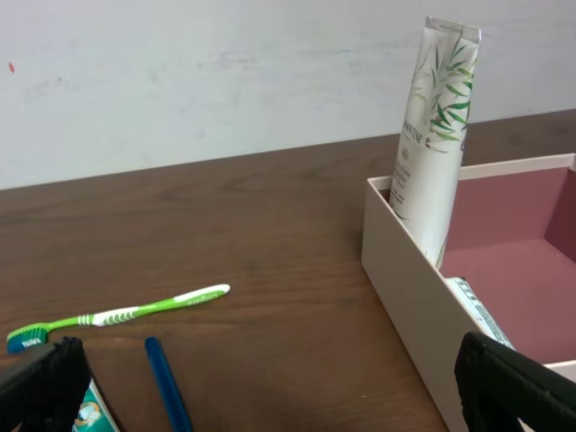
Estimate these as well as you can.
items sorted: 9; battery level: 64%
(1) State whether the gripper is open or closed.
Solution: The gripper is open, with its two black fingers wide apart.
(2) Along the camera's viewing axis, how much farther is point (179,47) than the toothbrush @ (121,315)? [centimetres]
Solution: around 19.4 centimeters
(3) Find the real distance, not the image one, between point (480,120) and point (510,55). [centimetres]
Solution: around 10.6 centimeters
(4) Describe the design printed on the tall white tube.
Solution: It has green leaves printed on it.
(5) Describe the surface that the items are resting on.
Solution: They are on a dark brown wooden-looking surface.
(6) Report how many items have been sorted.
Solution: 9 items
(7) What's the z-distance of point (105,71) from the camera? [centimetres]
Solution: around 50.9 centimeters
